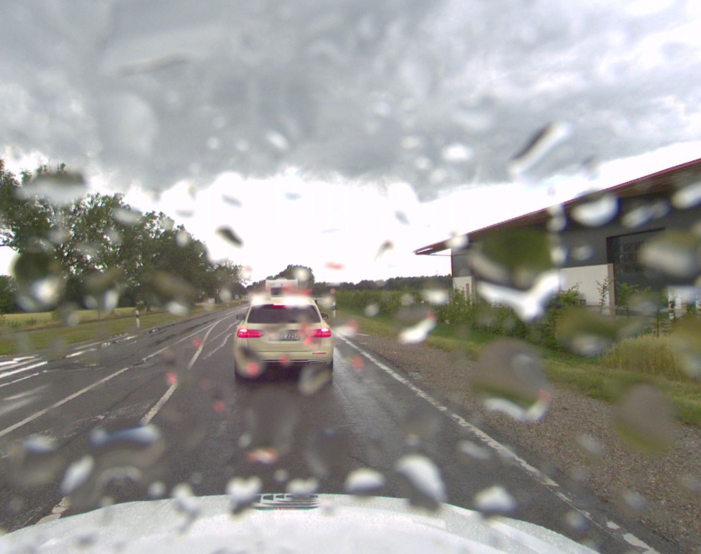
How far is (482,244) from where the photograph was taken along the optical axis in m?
66.7

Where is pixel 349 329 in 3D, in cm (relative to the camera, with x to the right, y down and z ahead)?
(-18, 217, 2248)

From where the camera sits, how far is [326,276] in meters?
53.2

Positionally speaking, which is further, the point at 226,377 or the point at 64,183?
the point at 64,183

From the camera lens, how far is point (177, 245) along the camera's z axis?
64455 millimetres

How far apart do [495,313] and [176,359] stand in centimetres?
1270

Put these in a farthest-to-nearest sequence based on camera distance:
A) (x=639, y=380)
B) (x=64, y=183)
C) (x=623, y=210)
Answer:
(x=623, y=210) → (x=64, y=183) → (x=639, y=380)

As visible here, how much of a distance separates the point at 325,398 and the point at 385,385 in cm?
138

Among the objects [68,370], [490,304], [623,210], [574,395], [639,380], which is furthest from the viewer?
[623,210]

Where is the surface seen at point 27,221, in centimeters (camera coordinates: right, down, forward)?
(-1957, -329, 2983)

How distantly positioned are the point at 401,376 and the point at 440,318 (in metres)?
17.5

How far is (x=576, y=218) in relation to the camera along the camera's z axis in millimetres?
46870

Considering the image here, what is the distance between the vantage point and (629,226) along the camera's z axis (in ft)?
133

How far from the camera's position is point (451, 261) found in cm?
7716

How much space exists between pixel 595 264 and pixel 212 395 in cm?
4192

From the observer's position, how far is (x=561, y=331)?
1599 cm

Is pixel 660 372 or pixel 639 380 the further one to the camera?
pixel 660 372

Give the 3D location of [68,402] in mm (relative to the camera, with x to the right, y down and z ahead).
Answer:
(-4150, 1822, 7288)

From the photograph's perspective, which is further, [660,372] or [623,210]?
[623,210]

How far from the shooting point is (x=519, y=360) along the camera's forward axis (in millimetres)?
12176

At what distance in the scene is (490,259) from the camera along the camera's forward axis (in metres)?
78.4

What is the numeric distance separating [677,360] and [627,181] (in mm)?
23303

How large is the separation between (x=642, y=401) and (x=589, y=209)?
130ft
